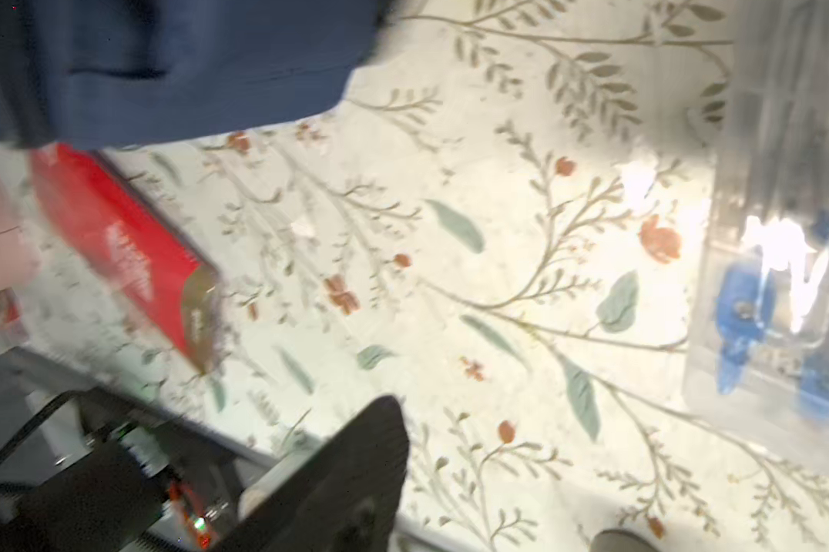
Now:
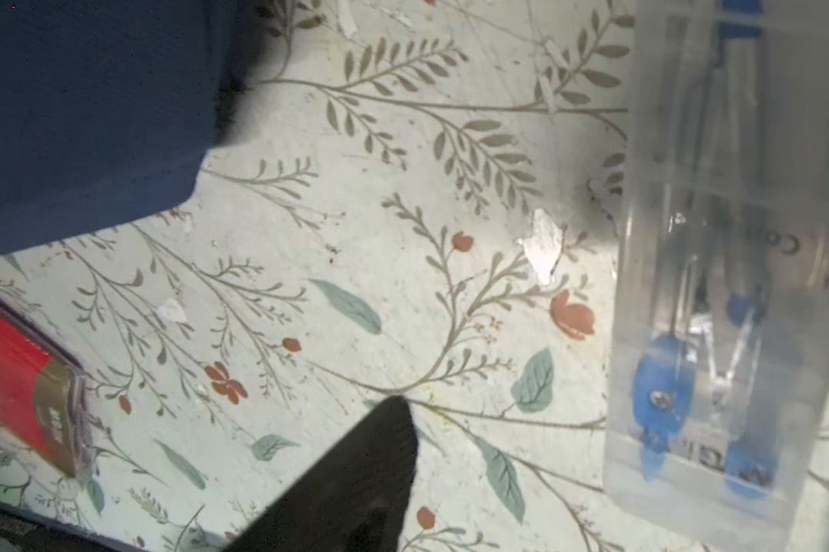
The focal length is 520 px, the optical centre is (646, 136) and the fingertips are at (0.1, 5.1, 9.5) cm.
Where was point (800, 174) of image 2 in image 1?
out of view
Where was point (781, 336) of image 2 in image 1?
out of view
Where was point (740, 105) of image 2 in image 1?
out of view
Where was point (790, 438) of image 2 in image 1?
out of view
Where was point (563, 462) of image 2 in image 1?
[640, 383]
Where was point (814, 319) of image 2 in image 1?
out of view
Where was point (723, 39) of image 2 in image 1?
out of view
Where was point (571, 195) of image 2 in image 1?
[668, 123]
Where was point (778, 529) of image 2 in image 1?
out of view
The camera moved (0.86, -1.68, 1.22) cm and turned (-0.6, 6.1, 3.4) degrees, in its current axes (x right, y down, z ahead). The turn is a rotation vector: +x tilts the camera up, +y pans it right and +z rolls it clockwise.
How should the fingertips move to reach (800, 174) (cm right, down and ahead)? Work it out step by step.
Same point in image 1: out of view, so can't triangulate
Depth ~ 9.1 cm
Right of the camera = (x - centre x) * depth / focal length = (800 - 646) * 9.1 / 520 = 2.7 cm
Down from the camera = (y - centre y) * depth / focal length = (174 - 136) * 9.1 / 520 = 0.7 cm
Offset = (right, down, depth) - fingertips = (2.7, 0.7, 9.1) - (0.1, 5.1, 9.5) = (2.6, -4.4, -0.4) cm
Is that point where the fingertips would close? no
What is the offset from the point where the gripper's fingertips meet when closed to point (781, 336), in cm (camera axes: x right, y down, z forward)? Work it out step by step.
Same point in image 1: out of view, so can't triangulate
Depth ~ 10.0 cm
Right of the camera ~ 2.6 cm
Down from the camera ~ 3.6 cm
Offset = (right, down, depth) - fingertips = (2.6, 3.6, 10.0) - (0.1, 5.1, 9.5) = (2.5, -1.5, 0.5) cm
Is that point where the fingertips would close? maybe
